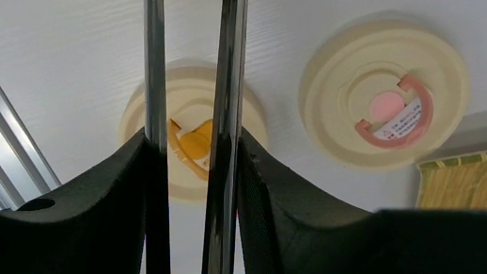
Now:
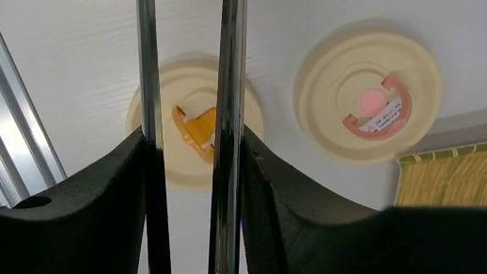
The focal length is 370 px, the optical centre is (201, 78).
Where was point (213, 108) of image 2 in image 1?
[210, 120]
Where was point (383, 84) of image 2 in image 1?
[399, 85]
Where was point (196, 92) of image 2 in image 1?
[192, 104]
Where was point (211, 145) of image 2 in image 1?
[206, 160]
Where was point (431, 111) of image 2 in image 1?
[455, 112]
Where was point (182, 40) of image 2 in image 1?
[172, 48]
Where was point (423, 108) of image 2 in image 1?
[447, 109]
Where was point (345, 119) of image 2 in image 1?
[357, 124]
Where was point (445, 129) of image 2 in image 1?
[472, 127]
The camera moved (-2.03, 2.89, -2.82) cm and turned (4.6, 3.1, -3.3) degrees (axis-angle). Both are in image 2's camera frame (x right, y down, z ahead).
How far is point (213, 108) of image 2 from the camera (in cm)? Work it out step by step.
In image 1: (210, 120)
Lens distortion: small
Without the rotation = (210, 120) rotated by (-4.6, -3.1, 3.3) degrees = (187, 150)
Disparity in y = 150 - 108 = 42 px
Pixels from centre = 150 - 78 = 72 px
Depth = (focal length * move down - pixels from centre * move ahead) / disparity = (370 * 2.89 - 72 * (-2.82)) / 42 = (1069.3 - (-203.04)) / 42 = 1272.34 / 42 = 30.3 cm
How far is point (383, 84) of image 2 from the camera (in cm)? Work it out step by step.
In image 1: (399, 85)
Lens distortion: small
Without the rotation = (399, 85) rotated by (-4.6, -3.1, 3.3) degrees = (373, 125)
Disparity in y = 125 - 84 = 41 px
Pixels from centre = 125 - 78 = 47 px
Depth = (focal length * move down - pixels from centre * move ahead) / disparity = (370 * 2.89 - 47 * (-2.82)) / 41 = (1069.3 - (-132.54)) / 41 = 1201.84 / 41 = 29.3 cm
